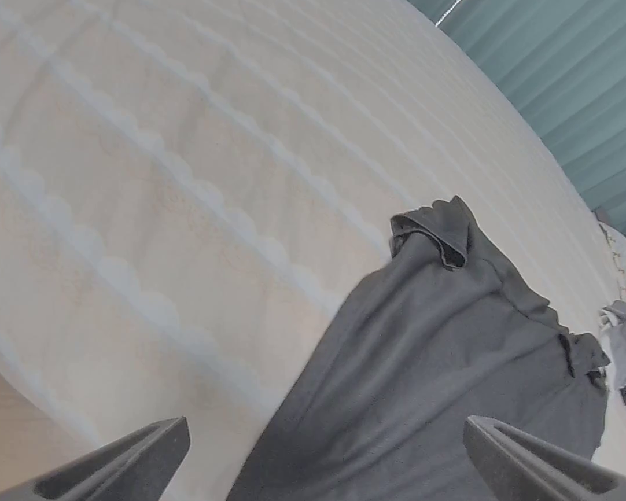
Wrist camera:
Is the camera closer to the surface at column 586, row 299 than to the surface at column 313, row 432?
nope
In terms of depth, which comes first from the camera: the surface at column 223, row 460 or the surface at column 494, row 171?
It looks like the surface at column 223, row 460 is nearer.
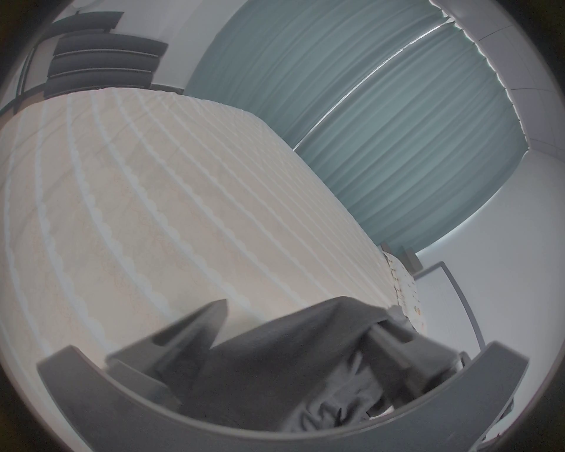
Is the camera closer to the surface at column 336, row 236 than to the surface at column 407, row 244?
yep
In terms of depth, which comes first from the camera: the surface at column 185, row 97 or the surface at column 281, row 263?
It looks like the surface at column 281, row 263 is nearer.
